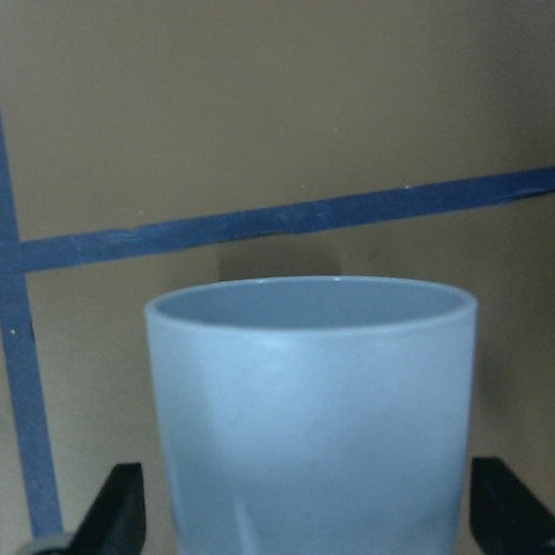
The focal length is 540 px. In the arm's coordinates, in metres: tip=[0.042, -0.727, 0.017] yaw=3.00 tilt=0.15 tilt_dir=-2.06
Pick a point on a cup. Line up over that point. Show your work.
Cup: at (313, 416)
Going straight down, the gripper lands at: (303, 472)
Offset right in the image ≈ -0.002 m
Offset up in the image ≈ 0.027 m
Image right, in the arm's axes = (cos(yaw), sin(yaw)) = (cos(3.00), sin(3.00)) = (-0.990, 0.141)
Image up, in the arm's axes = (-sin(yaw), cos(yaw)) = (-0.141, -0.990)
Move = offset right × image right + offset up × image up = -0.002 × (-0.990, 0.141) + 0.027 × (-0.141, -0.990) = (-0.002, -0.027) m
Target = tip + move = (0.042, -0.727) + (-0.002, -0.027) = (0.040, -0.754) m
Distance to move = √((-0.002)² + (-0.027)²) = 0.027 m
Lined up to begin with (within 0.02 m)? 0.027 ≥ 0.02, so no
